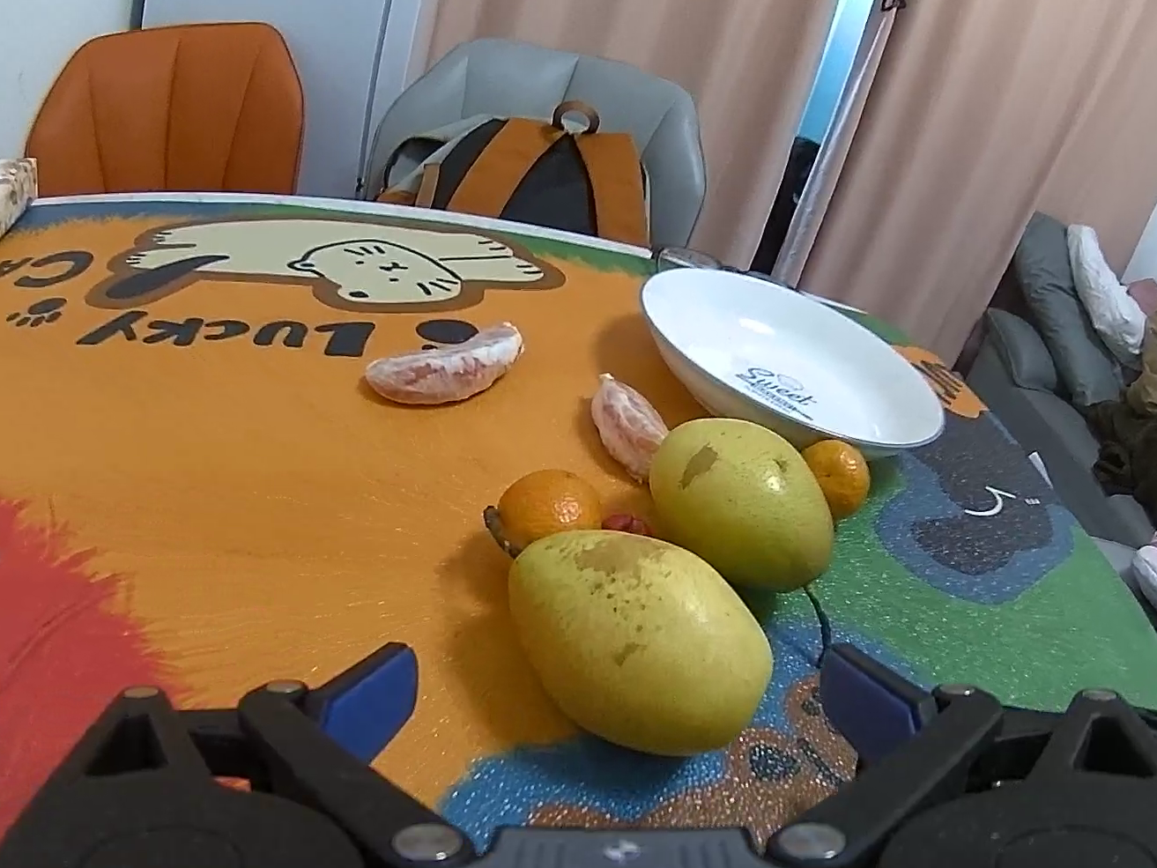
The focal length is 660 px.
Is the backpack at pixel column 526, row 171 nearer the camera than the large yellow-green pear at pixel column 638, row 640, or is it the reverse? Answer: In the depth comparison of the backpack at pixel column 526, row 171 and the large yellow-green pear at pixel column 638, row 640, the closer one is the large yellow-green pear.
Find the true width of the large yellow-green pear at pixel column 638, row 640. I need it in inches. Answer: The real-world width of the large yellow-green pear at pixel column 638, row 640 is close to 3.1 in.
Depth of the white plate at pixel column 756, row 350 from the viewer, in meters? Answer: From the viewpoint of this photo, the white plate at pixel column 756, row 350 is 0.438 m away.
